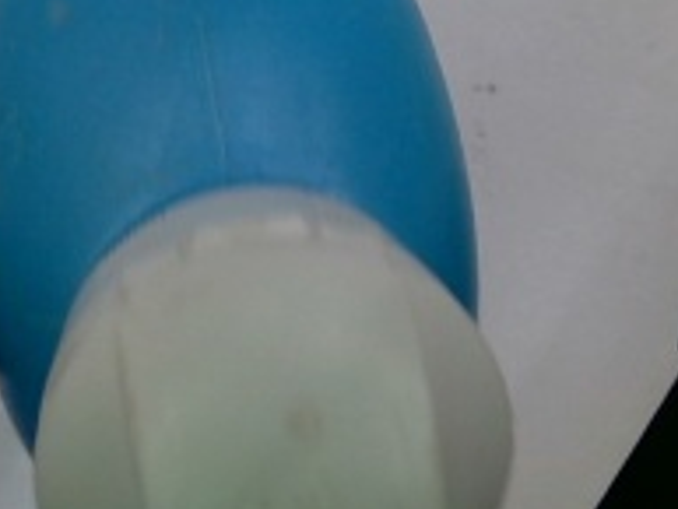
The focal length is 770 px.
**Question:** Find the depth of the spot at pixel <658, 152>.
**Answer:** 270 mm

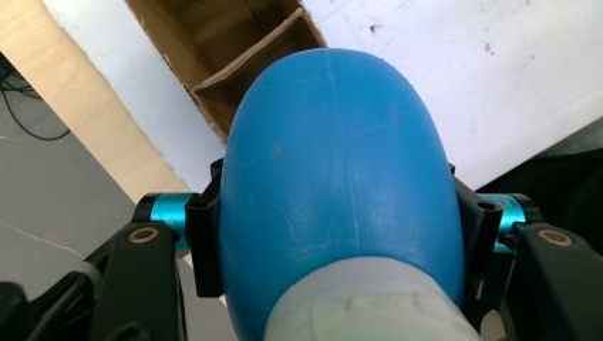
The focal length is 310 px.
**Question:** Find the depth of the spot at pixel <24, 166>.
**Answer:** 1093 mm

